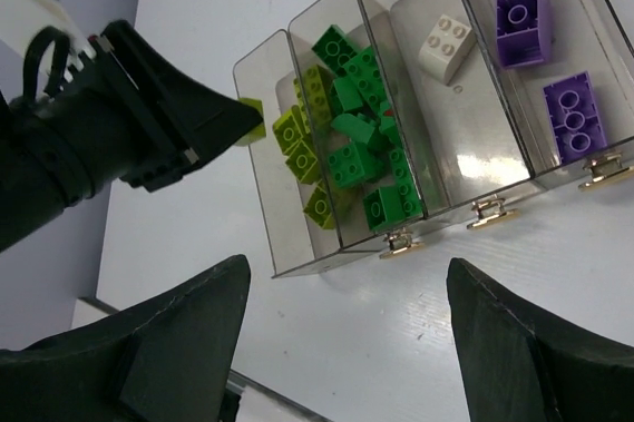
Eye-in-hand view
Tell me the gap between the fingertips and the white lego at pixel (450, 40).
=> The gap is 28.1 centimeters.
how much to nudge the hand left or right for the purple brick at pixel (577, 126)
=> Something like 16.0 centimeters to the right.
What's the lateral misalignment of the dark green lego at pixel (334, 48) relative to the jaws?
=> Best guess: 2.4 centimeters to the left.
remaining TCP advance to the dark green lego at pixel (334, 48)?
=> 31.5 centimeters from the fingertips.
